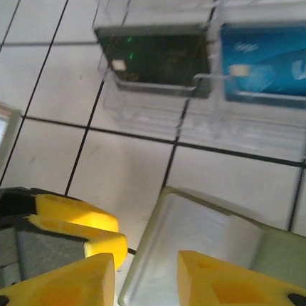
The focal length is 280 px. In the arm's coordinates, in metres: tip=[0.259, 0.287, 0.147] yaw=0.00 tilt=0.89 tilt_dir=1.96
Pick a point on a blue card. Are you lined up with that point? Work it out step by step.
Blue card: pixel (292, 70)
Going straight down, the gripper lands at: (220, 263)
Offset right in the picture ≈ 0.065 m
Offset up in the picture ≈ 0.110 m
Picture right, in the arm's axes = (cos(yaw), sin(yaw)) = (cos(0.00), sin(0.00)) = (1.000, 0.000)
Picture up, in the arm's axes = (-sin(yaw), cos(yaw)) = (0.000, 1.000)
Move = offset right * picture right + offset up * picture up = 0.065 * (1.000, 0.000) + 0.110 * (0.000, 1.000) = (0.065, 0.110) m
Target = tip + move = (0.259, 0.287) + (0.065, 0.110) = (0.324, 0.397) m
Length of the move = sqrt(0.065^2 + 0.110^2) = 0.128 m
Lined up (within 0.02 m)? 0.128 >= 0.02, so no
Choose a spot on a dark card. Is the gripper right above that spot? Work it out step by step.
Dark card: pixel (156, 57)
Going straight down, the gripper lands at: (220, 263)
Offset right in the picture ≈ -0.018 m
Offset up in the picture ≈ 0.144 m
Picture right, in the arm's axes = (cos(yaw), sin(yaw)) = (cos(0.00), sin(0.00)) = (1.000, 0.000)
Picture up, in the arm's axes = (-sin(yaw), cos(yaw)) = (0.000, 1.000)
Move = offset right * picture right + offset up * picture up = -0.018 * (1.000, 0.000) + 0.144 * (0.000, 1.000) = (-0.018, 0.144) m
Target = tip + move = (0.259, 0.287) + (-0.018, 0.144) = (0.241, 0.431) m
Length of the move = sqrt((-0.018)^2 + 0.144^2) = 0.145 m
Lined up (within 0.02 m)? 0.145 >= 0.02, so no
